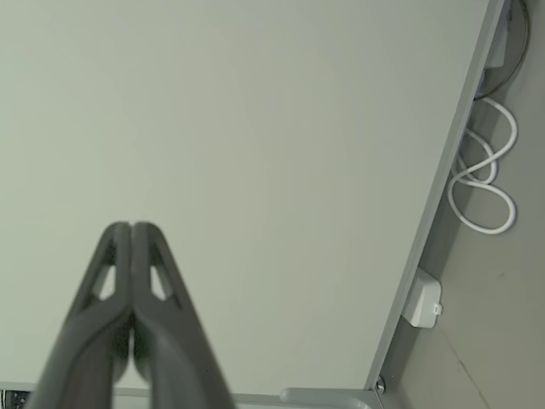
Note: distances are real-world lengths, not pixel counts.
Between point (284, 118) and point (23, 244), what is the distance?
1.575ft

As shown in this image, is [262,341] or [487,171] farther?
[262,341]

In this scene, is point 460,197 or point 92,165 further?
point 460,197

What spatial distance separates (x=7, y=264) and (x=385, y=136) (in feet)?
2.16

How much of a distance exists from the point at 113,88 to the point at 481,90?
58.3cm

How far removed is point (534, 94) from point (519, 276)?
0.835 feet

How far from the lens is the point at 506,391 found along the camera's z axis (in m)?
0.81

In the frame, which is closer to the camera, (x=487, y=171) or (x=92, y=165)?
(x=92, y=165)

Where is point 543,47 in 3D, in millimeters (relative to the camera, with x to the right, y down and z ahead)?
(355, -211, 761)

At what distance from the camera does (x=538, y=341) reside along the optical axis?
0.75 m

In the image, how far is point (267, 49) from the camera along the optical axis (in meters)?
0.70

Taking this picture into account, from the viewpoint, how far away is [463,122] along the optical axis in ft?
2.68

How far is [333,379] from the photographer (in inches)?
41.34

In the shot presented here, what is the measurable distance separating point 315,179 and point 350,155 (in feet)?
0.20

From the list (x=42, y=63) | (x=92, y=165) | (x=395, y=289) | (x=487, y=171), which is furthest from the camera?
(x=395, y=289)

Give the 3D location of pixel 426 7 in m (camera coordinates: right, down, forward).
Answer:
(0.198, -0.263, 0.722)

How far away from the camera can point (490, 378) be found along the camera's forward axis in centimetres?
84.3

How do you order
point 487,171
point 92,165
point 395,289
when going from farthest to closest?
point 395,289
point 487,171
point 92,165

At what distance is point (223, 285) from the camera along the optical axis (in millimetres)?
883

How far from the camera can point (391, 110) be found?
783 mm

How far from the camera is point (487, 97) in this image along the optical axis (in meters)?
0.86

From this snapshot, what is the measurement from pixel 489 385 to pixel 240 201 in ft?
1.55

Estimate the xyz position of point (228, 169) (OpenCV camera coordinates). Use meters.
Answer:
(-0.070, -0.055, 0.773)
